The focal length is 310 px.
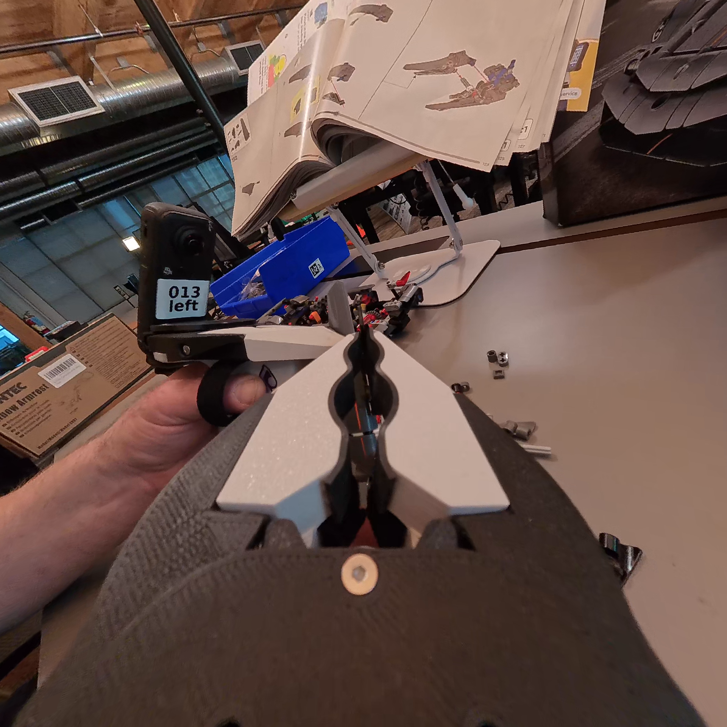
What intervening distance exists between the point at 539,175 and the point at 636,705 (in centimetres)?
52.3

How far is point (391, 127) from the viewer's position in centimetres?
28.0

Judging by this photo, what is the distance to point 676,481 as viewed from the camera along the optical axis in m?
0.14

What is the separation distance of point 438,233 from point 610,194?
29.4cm

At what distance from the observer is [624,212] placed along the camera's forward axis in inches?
13.67

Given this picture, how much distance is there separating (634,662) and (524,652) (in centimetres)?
1.7

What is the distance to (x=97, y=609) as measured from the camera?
4.9 centimetres

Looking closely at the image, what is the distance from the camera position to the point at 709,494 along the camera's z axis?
13.7 cm

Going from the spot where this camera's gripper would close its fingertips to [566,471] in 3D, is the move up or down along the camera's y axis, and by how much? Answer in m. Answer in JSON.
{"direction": "down", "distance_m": 0.075}

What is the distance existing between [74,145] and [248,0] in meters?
3.21

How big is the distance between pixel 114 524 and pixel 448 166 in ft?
7.51

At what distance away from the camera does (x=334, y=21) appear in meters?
0.38

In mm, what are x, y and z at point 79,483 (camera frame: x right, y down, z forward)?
(-210, 89, 225)

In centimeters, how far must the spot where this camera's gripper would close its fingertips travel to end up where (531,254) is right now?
32.3

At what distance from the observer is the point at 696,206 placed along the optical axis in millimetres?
304

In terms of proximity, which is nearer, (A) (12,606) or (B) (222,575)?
(B) (222,575)

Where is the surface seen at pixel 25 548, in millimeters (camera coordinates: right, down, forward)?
(-245, 134, 222)

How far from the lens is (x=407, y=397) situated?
3.68 inches

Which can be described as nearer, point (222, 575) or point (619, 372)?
point (222, 575)

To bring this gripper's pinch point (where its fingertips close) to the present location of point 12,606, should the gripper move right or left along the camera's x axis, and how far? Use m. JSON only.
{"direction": "left", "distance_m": 0.261}

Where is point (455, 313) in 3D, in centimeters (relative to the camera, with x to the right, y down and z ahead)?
(10.5, -5.7, 34.6)

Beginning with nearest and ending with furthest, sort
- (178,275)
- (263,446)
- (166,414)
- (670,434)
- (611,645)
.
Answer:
(611,645) < (263,446) < (670,434) < (166,414) < (178,275)

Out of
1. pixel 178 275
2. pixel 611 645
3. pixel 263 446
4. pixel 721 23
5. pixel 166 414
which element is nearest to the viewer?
pixel 611 645

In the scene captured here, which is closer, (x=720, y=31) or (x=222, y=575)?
(x=222, y=575)

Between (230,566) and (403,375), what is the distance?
0.07 metres

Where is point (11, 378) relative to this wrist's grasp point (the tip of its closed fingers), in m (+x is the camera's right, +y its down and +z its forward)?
(-0.636, 0.041, 0.399)

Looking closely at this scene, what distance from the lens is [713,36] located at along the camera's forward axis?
0.813ft
